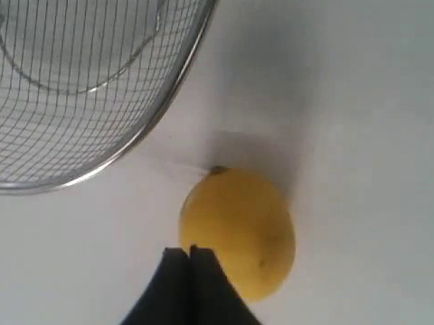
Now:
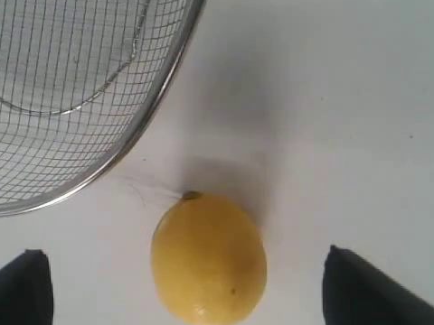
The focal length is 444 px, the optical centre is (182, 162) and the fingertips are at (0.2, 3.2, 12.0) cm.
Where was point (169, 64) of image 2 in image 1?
[194, 34]
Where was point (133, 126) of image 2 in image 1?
[158, 101]
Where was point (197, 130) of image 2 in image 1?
[223, 105]
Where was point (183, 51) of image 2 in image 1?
[209, 17]
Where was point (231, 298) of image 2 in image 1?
[261, 270]
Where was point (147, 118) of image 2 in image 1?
[172, 92]
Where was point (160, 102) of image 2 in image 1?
[185, 75]
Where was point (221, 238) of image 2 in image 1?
[250, 211]
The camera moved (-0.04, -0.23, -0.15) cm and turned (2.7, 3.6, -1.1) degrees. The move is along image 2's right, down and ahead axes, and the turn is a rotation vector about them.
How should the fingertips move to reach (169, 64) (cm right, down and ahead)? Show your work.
Match in image 1: (194, 34)
Lens distortion: small
With the camera's turn undone = (194, 34) rotated by (-2.7, -3.6, 1.1) degrees = (168, 56)
Disparity in y = 56 - 64 = -8 px, too small to triangulate
Depth by eye ≈ 18.6 cm
Right of the camera = (x - centre x) · depth / focal length = (169 - 182) · 18.6 / 444 = -0.5 cm
Down from the camera = (y - centre y) · depth / focal length = (64 - 162) · 18.6 / 444 = -4.1 cm
Offset = (right, down, depth) - fingertips = (-0.5, -4.1, 18.6) - (0.2, 3.2, 12.0) = (-0.7, -7.3, 6.6) cm
Between the fingers? no
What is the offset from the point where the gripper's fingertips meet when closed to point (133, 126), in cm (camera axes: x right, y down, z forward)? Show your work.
Match in image 1: (158, 101)
Lens distortion: small
With the camera's turn undone = (158, 101) rotated by (-2.7, -3.6, 1.1) degrees = (131, 121)
Disparity in y = 121 - 126 = -5 px, too small to triangulate
Depth by eye ≈ 18.9 cm
Right of the camera = (x - centre x) · depth / focal length = (133 - 182) · 18.9 / 444 = -2.1 cm
Down from the camera = (y - centre y) · depth / focal length = (126 - 162) · 18.9 / 444 = -1.5 cm
Offset = (right, down, depth) - fingertips = (-2.1, -1.5, 18.9) - (0.2, 3.2, 12.0) = (-2.3, -4.7, 6.9) cm
Between the fingers? no
